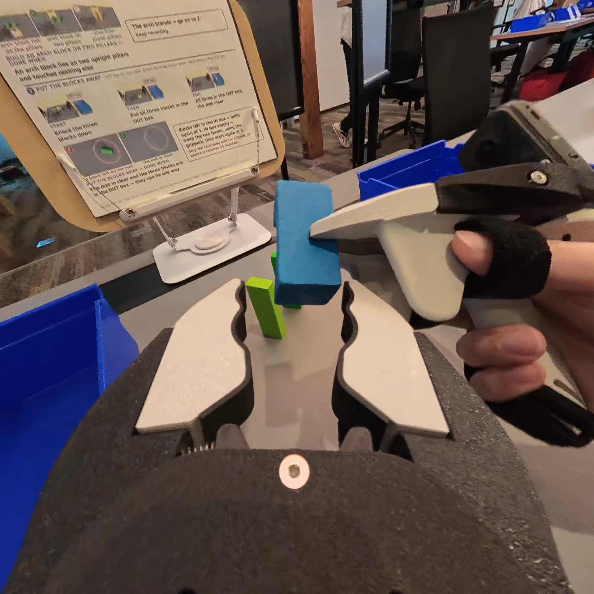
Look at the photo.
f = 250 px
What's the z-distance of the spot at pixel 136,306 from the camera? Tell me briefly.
The spot at pixel 136,306 sits 41.8 cm from the camera.
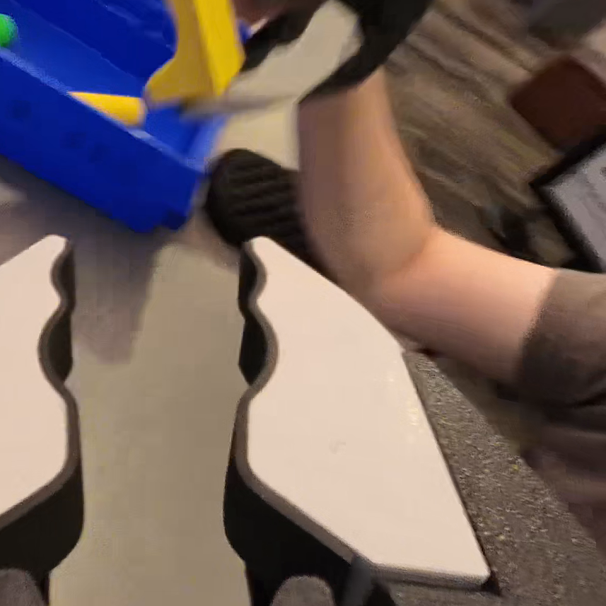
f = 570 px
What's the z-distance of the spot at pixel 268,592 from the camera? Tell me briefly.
The spot at pixel 268,592 sits 38.3 cm from the camera.
